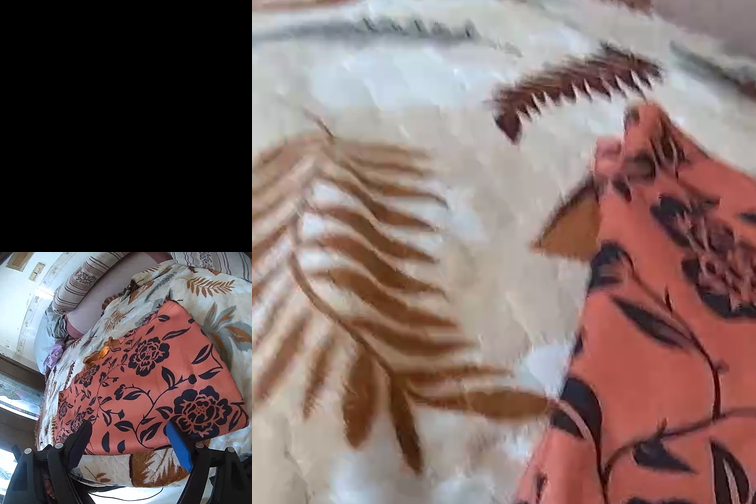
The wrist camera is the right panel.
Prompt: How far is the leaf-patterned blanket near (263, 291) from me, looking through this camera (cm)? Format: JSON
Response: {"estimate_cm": 15.5}

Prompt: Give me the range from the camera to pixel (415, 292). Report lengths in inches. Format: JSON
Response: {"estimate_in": 6.8}

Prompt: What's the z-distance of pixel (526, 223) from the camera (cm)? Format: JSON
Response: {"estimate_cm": 21.7}

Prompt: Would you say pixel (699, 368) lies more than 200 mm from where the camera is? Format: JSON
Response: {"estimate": false}

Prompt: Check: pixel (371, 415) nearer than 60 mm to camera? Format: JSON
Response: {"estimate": false}

